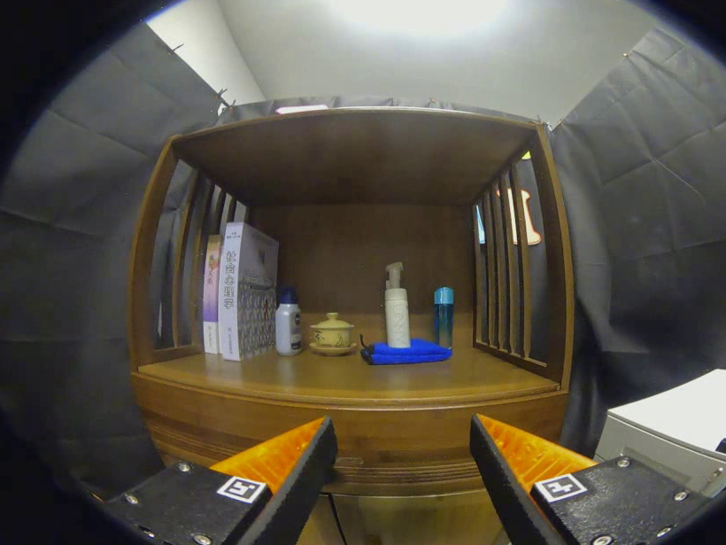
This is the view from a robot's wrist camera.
**distance camera the point at (x=456, y=147)**
around 39.1 centimetres

**How far does the point at (x=227, y=253) lie from the point of view of this shot?**
around 44.2 centimetres

**For this image, determine the depth of the point at (x=557, y=484).**
around 4.7 centimetres

**Which is more close to camera, the point at (x=567, y=294) or the point at (x=455, y=120)?**
the point at (x=567, y=294)

**If I'm looking through this camera, how far away is the point at (x=213, y=400)?**
around 26.6 centimetres

**Estimate the camera's range to the point at (x=267, y=330).**
around 54.0 centimetres

**I'd like to know the distance between the point at (x=213, y=400) and the point at (x=267, y=330).**
around 27.6 centimetres

**Give an estimate of the distance between the point at (x=557, y=484) and the point at (x=455, y=120).**
around 41.5 centimetres

